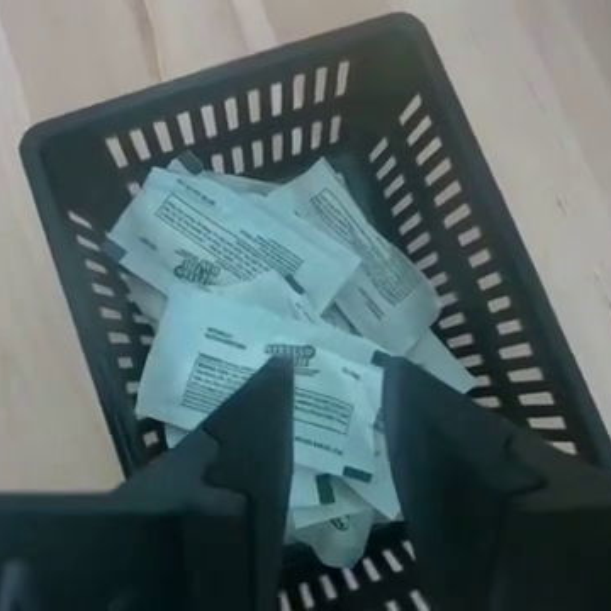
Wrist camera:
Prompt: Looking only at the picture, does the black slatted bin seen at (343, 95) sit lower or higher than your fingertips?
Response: higher

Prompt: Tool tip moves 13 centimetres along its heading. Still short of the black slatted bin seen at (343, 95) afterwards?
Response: no

